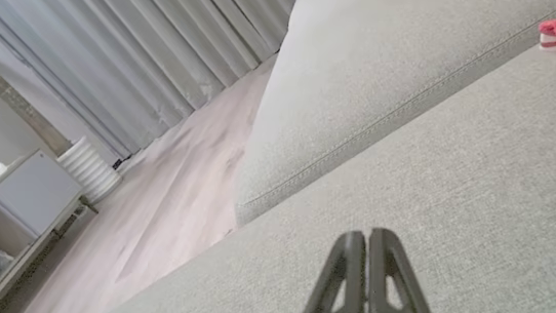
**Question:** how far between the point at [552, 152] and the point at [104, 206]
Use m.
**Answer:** ~3.24 metres

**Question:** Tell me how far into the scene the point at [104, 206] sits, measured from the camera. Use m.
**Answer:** ~3.24 metres

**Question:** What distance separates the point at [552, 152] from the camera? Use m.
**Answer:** ~0.24 metres

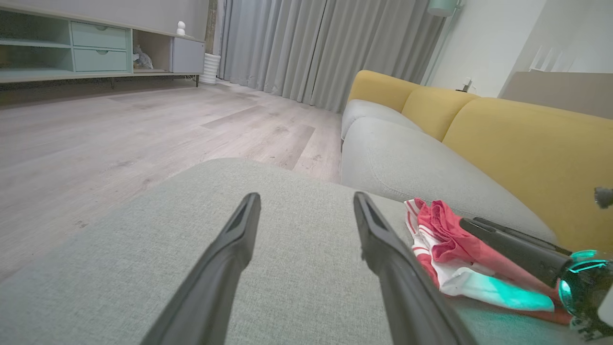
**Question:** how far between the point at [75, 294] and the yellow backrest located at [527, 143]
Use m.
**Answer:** ~1.25 metres

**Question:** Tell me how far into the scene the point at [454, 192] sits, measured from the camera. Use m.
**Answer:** ~0.63 metres

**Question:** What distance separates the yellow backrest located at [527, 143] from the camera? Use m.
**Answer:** ~0.85 metres

